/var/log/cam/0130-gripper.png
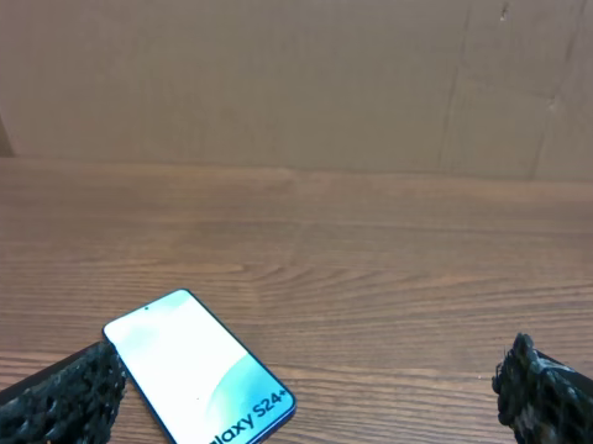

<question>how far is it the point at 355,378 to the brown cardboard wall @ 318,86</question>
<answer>~0.409 m</answer>
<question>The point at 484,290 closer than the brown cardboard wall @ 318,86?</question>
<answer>yes</answer>
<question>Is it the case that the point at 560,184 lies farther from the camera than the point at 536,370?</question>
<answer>yes</answer>
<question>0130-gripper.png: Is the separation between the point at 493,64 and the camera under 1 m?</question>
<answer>yes</answer>
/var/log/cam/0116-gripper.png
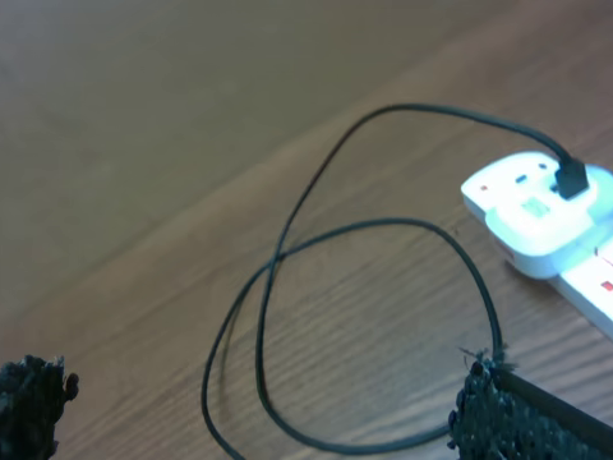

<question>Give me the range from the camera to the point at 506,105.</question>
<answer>~0.416 m</answer>
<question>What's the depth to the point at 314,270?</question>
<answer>~0.389 m</answer>
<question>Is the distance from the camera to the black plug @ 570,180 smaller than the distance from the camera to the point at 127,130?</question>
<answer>yes</answer>
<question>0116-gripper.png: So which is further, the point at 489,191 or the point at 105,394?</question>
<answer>the point at 105,394</answer>
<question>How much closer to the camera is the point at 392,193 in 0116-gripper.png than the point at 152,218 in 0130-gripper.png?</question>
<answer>0.078 m</answer>
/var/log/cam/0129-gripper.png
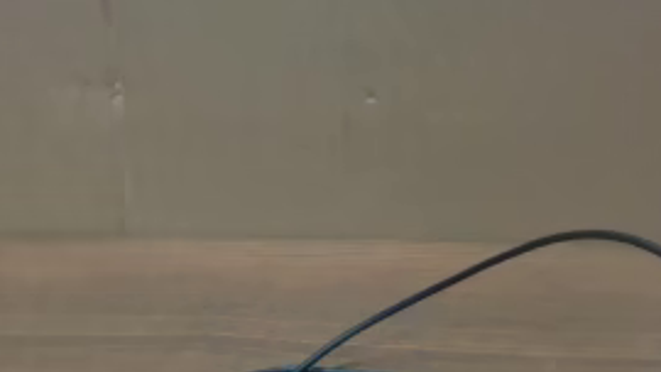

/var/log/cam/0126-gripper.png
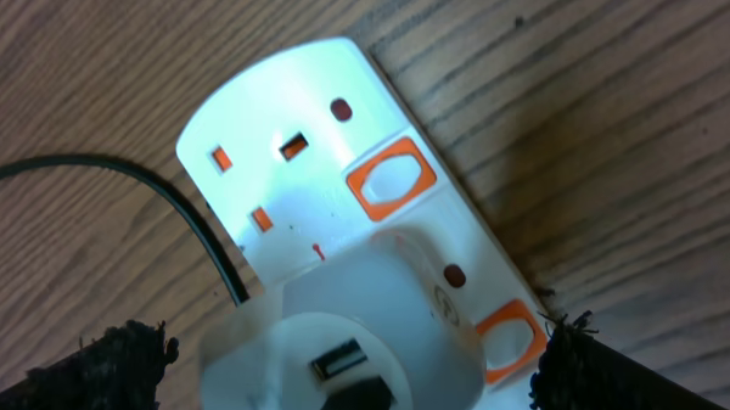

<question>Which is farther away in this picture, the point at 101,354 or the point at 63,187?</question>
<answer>the point at 63,187</answer>
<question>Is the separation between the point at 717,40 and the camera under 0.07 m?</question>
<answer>no</answer>
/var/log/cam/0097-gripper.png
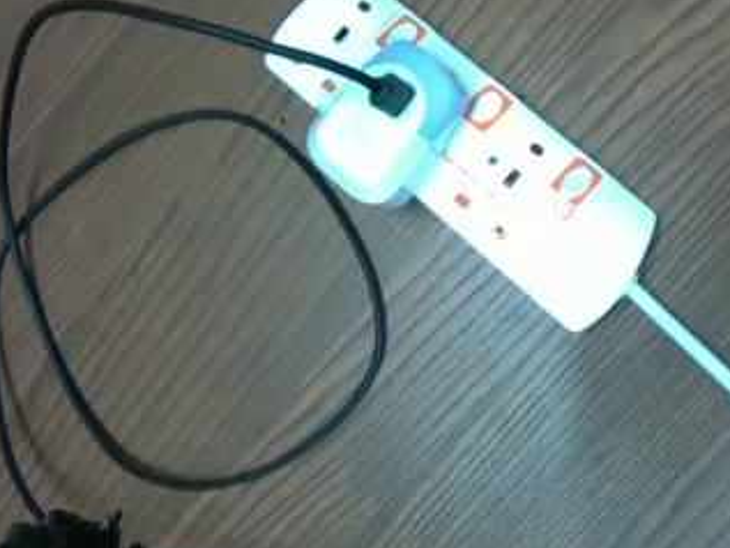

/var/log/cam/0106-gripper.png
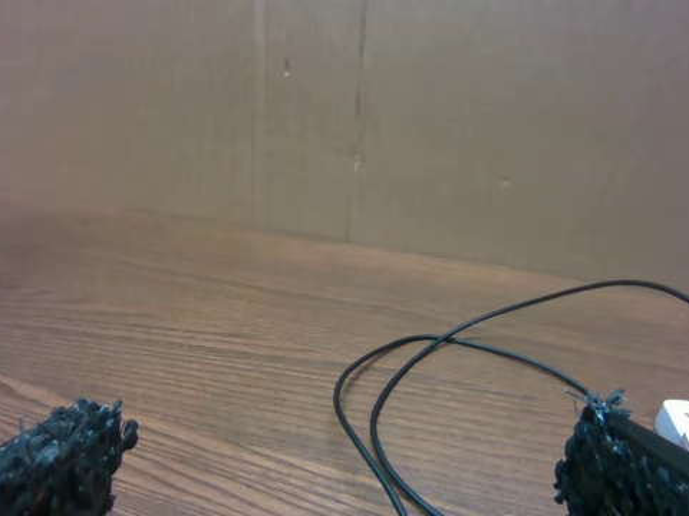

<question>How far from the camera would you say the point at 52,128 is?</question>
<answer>~0.736 m</answer>
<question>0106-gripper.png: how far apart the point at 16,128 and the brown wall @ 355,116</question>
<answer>~0.571 m</answer>
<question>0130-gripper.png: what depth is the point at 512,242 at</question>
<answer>~0.442 m</answer>
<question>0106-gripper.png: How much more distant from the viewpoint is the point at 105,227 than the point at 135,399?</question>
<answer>~0.313 m</answer>
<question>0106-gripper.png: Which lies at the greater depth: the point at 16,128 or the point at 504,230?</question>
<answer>the point at 16,128</answer>
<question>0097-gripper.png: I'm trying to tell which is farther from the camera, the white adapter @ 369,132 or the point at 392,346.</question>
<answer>the point at 392,346</answer>
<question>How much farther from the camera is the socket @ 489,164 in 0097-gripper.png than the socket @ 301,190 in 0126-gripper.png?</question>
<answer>0.225 m</answer>
